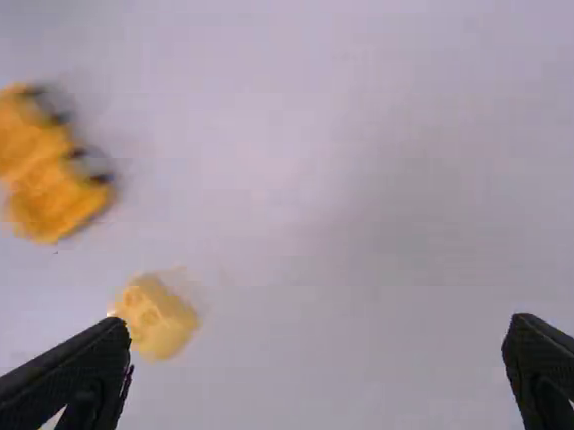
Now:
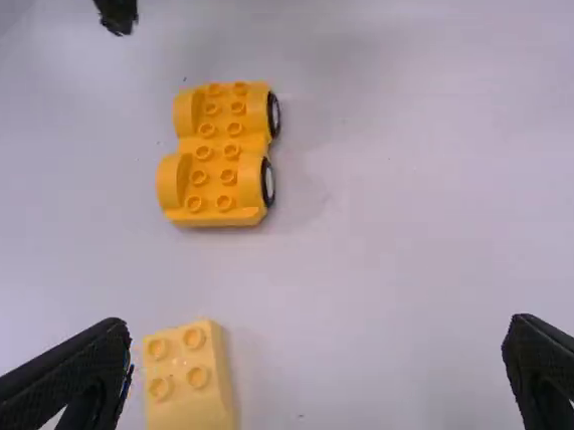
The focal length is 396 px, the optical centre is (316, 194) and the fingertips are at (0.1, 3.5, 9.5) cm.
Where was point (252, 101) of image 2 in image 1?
[23, 107]
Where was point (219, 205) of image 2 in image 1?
[73, 209]
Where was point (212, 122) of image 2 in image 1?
[9, 152]
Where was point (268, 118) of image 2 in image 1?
[48, 110]
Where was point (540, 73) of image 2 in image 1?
out of view
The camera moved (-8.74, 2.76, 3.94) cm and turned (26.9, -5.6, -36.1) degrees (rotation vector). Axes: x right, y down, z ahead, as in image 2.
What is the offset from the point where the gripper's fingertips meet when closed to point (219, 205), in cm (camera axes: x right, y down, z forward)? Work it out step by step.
Match in image 1: (73, 209)
Lens distortion: small
Corrected for the turn = (73, 209) rotated by (-26.9, 5.6, 36.1) degrees = (94, 250)
Parallax in x = 94 - 219 = -125 px
Pixels from centre = 94 - 316 = -222 px
Depth = (focal length × move right - pixels from centre × move ahead) / parallax = (396 × (-8.74) - (-222) × 3.94) / (-125) = (-3461.04 - (-874.68)) / (-125) = -2586.36 / (-125) = 20.7 cm
Right of the camera = (x - centre x) × depth / focal length = (219 - 316) × 20.7 / 396 = -5.1 cm
Down from the camera = (y - centre y) × depth / focal length = (205 - 194) × 20.7 / 396 = 0.6 cm
Offset = (right, down, depth) - fingertips = (-5.1, 0.6, 20.7) - (0.1, 3.5, 9.5) = (-5.2, -2.9, 11.2) cm
Between the fingers? no
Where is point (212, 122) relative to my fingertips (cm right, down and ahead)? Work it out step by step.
Match in image 1: (9, 152)
Lens distortion: small
Corrected for the turn = (9, 152) rotated by (-26.9, 5.6, 36.1) degrees = (96, 178)
Parallax in x = 96 - 212 = -116 px
Pixels from centre = 96 - 316 = -220 px
Depth = (focal length × move right - pixels from centre × move ahead) / parallax = (396 × (-8.74) - (-220) × 3.94) / (-116) = (-3461.04 - (-866.8)) / (-116) = -2594.24 / (-116) = 22.4 cm
Right of the camera = (x - centre x) × depth / focal length = (212 - 316) × 22.4 / 396 = -5.9 cm
Down from the camera = (y - centre y) × depth / focal length = (122 - 194) × 22.4 / 396 = -4.1 cm
Offset = (right, down, depth) - fingertips = (-5.9, -4.1, 22.4) - (0.1, 3.5, 9.5) = (-6.0, -7.6, 12.9) cm
Between the fingers? no
